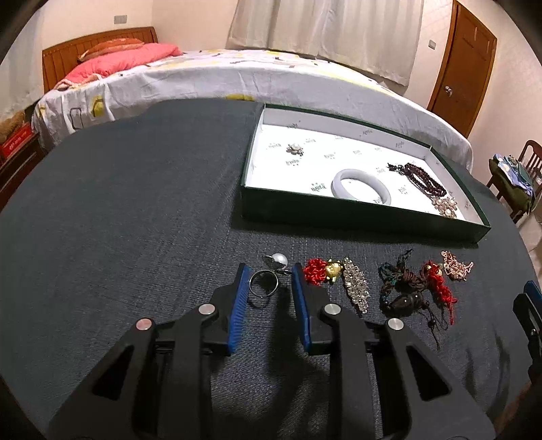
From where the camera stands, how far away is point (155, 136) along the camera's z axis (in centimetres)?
25.9

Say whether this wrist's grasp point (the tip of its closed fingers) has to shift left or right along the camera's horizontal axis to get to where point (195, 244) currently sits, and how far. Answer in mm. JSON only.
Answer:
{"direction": "left", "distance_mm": 57}

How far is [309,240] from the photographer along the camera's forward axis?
6.47 inches

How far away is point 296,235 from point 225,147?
152mm

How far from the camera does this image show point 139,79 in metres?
0.453

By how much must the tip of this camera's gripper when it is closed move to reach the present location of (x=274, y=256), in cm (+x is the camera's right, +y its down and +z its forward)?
(0.3, -1.0, 0.8)

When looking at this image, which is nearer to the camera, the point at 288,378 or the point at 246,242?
the point at 288,378

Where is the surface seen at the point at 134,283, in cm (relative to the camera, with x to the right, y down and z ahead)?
(-9.6, 4.6, 12.0)

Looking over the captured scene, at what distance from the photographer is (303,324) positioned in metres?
0.072

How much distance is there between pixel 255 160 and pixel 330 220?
0.374 ft

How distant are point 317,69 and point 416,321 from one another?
780mm

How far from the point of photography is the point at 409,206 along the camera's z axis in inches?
8.39

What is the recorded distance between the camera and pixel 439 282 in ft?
0.434

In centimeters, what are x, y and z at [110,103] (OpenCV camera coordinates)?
(-55.7, -40.3, 47.9)

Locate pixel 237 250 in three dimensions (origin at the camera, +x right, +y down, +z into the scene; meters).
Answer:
(-0.025, 0.023, 0.151)

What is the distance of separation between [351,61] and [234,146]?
1.816m

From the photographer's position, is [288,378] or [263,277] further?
[263,277]

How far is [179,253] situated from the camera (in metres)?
0.142

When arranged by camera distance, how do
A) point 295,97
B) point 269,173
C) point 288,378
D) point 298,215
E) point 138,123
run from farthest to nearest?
point 295,97, point 138,123, point 269,173, point 298,215, point 288,378

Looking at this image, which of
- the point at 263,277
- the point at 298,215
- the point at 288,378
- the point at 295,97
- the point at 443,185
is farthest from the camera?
the point at 295,97

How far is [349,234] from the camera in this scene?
6.80 inches

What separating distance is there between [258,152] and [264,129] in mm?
70

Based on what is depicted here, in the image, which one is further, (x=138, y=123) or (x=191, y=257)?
(x=138, y=123)

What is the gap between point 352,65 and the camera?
1343 millimetres

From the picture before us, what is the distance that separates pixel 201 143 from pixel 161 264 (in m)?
0.177

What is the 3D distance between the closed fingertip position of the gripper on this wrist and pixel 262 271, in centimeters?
1.1

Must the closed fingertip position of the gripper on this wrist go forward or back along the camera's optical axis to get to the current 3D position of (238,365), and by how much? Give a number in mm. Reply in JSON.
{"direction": "back", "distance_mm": 33}
